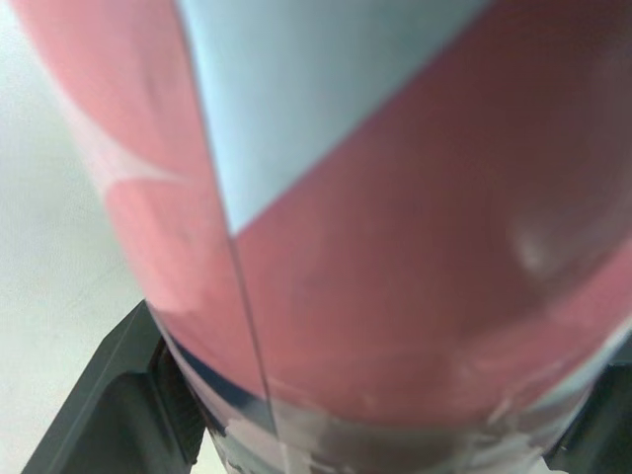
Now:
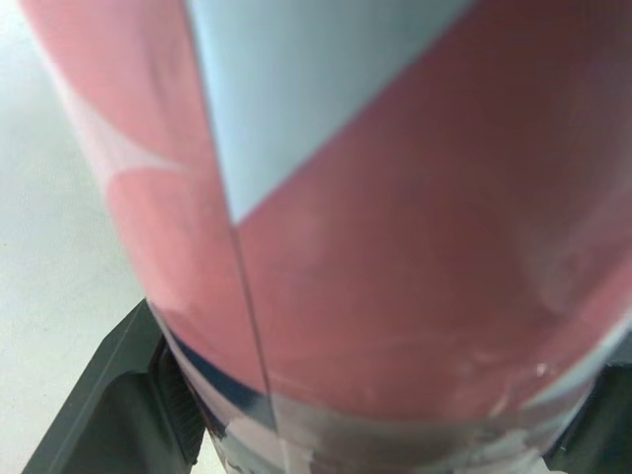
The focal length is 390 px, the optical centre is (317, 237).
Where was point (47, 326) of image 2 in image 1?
[54, 332]
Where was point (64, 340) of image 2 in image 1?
[73, 344]
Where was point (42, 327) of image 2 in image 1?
[49, 334]
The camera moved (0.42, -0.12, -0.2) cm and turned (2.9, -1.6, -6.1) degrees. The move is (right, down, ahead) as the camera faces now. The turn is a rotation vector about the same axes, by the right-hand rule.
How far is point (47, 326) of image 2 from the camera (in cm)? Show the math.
In image 1: (54, 332)
Lens distortion: small
With the camera's turn undone = (54, 332) rotated by (-2.9, 1.6, 6.1) degrees = (57, 323)
Disparity in x = 57 − 47 = 10 px
Pixels from centre = 57 − 317 = -260 px
Depth = (focal length × move right − pixels from centre × move ahead) / disparity = (390 × 0.42 − (-260) × (-0.2)) / 10 = (163.8 − 52) / 10 = 111.8 / 10 = 11.2 cm
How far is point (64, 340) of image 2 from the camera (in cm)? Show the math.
In image 1: (73, 344)
Lens distortion: small
With the camera's turn undone = (73, 344) rotated by (-2.9, 1.6, 6.1) degrees = (74, 337)
Disparity in x = 74 − 64 = 10 px
Pixels from centre = 74 − 317 = -243 px
Depth = (focal length × move right − pixels from centre × move ahead) / disparity = (390 × 0.42 − (-243) × (-0.2)) / 10 = (163.8 − 48.6) / 10 = 115.2 / 10 = 11.5 cm
